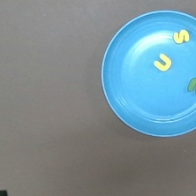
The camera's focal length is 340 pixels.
the dark green letter at 195,86 range from camera: 53.6 cm.
the blue plate at 138,91 range from camera: 54.7 cm.
the spot at 9,86 observed depth: 57.3 cm.
depth at the spot at 107,114: 56.5 cm.
the spot at 80,177 depth estimate: 58.7 cm.
camera depth of the spot at 21,60: 56.4 cm.
depth reading for the spot at 93,104: 56.5 cm.
the spot at 5,56 camera depth: 56.5 cm.
